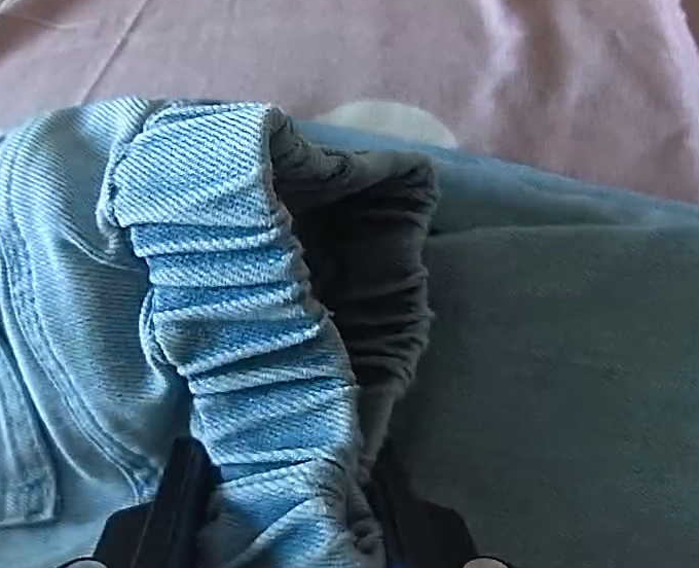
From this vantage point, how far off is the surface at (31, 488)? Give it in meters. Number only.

0.124

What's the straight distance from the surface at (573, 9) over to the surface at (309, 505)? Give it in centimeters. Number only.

20.1

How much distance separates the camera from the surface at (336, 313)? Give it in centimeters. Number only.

12.8

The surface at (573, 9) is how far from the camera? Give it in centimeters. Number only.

21.1

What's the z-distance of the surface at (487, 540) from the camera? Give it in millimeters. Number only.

120

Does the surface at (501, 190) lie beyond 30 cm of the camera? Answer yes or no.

No.

